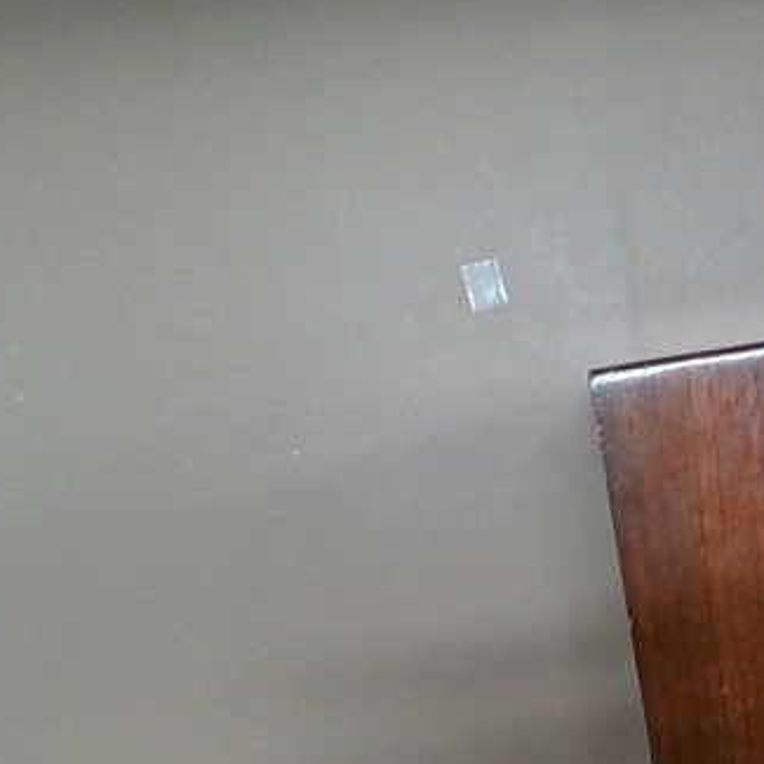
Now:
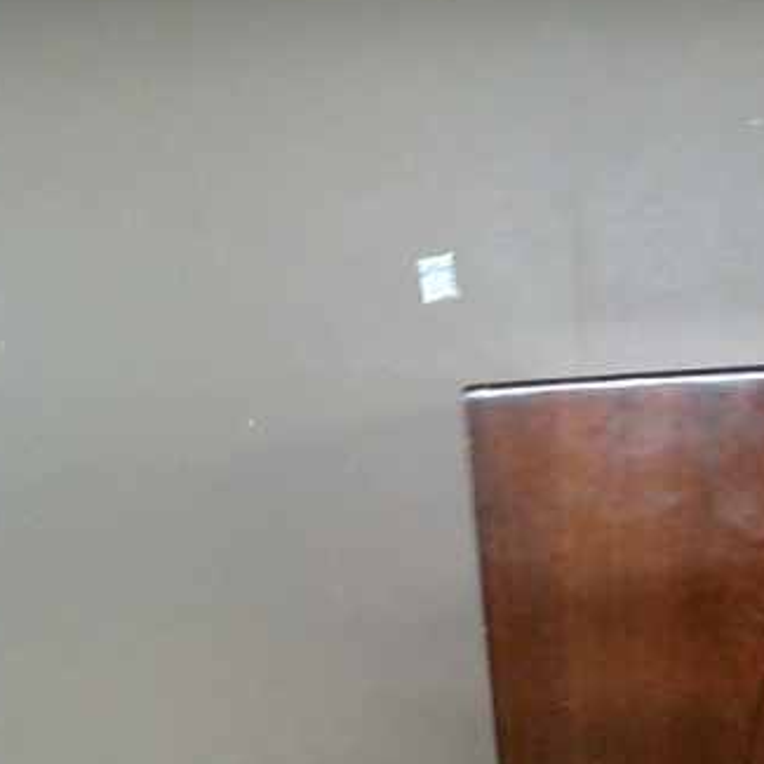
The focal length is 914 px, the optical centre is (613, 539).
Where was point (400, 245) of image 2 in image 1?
[442, 255]
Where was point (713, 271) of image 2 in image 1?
out of view
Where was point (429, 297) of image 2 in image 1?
[476, 305]
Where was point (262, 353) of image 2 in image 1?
[304, 379]
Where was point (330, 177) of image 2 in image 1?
[362, 190]
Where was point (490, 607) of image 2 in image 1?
[633, 600]
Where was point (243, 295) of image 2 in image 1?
[279, 319]
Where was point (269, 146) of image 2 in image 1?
[295, 164]
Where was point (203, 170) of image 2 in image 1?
[226, 194]
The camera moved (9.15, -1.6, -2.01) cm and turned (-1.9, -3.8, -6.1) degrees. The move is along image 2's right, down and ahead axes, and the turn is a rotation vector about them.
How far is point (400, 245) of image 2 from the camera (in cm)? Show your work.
Match in image 1: (442, 255)
Lens distortion: small
With the camera's turn undone = (442, 255) rotated by (1.9, 3.8, 6.1) degrees = (535, 211)
Disparity in x = 535 - 400 = 135 px
Pixels from centre = 535 - 613 = -78 px
Depth = (focal length * move right - pixels from centre * move ahead) / disparity = (914 * 9.15 - (-78) * (-2.01)) / 135 = (8363.1 - 156.78) / 135 = 8206.32 / 135 = 60.8 cm
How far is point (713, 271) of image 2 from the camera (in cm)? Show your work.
Match in image 1: out of view, so can't triangulate
Depth: about 59.7 cm
